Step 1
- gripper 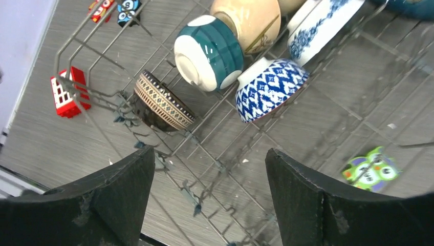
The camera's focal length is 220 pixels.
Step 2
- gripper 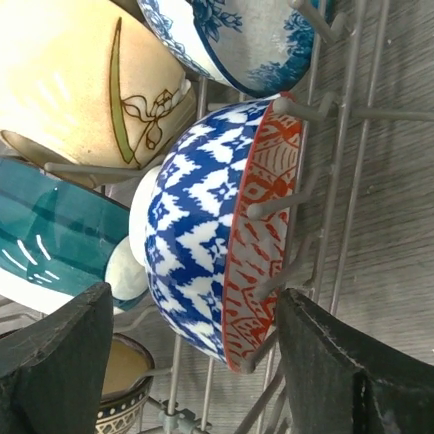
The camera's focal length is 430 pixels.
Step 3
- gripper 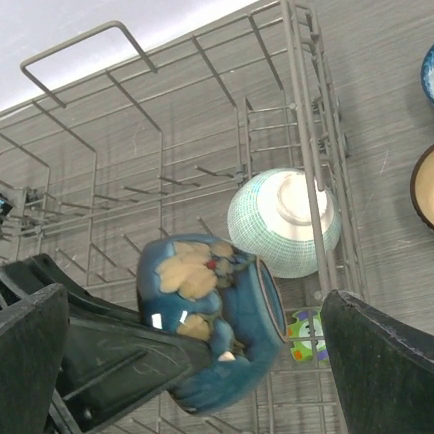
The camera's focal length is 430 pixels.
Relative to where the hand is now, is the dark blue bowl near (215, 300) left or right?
Right
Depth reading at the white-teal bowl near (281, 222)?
Roughly 38 centimetres
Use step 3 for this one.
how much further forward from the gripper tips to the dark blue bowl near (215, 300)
Roughly 5 centimetres
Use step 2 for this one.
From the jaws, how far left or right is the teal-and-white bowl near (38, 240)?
Left 7 centimetres
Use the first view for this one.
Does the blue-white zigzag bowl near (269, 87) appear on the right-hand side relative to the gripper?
Yep
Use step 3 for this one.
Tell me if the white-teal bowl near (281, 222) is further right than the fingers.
Yep
